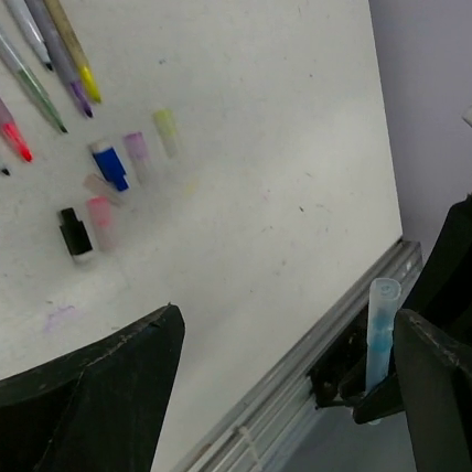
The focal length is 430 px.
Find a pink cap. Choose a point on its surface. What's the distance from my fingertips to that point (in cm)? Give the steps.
Where the fingertips would meet: at (286, 317), depth ≈ 14.9 cm
Pink cap: at (97, 206), depth ≈ 32.5 cm
Ahead = object depth - fingertip depth = 32.5 - 14.9 = 17.6 cm
Right of the fingertips ≈ -14.9 cm
Down from the fingertips ≈ -6.4 cm
Total distance = sqrt(ahead^2 + right^2 + down^2) = sqrt(17.6^2 + (-14.9)^2 + (-6.4)^2) = 23.9 cm
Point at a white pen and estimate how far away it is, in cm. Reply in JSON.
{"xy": [31, 35], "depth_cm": 27.9}
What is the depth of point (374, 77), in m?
0.671
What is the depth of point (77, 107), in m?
0.312
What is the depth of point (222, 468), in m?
0.467
